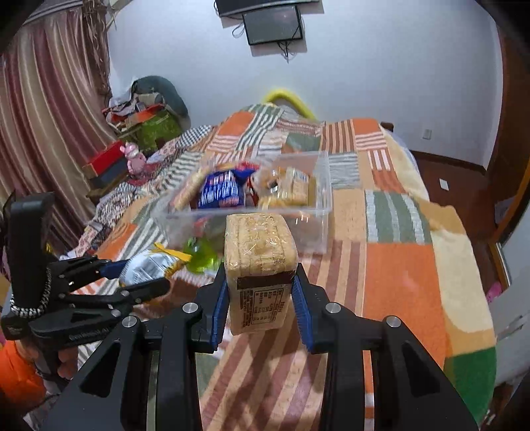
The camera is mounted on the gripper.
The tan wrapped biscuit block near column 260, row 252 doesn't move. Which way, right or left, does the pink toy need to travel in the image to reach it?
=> Right.
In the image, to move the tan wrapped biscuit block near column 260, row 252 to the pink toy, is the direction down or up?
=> Up.
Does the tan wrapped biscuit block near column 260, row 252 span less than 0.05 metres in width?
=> Yes.
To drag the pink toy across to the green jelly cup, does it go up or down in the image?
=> Down.
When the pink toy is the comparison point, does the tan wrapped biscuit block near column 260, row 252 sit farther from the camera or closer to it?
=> Closer.
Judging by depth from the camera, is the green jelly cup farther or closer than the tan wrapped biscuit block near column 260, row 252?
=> Farther.
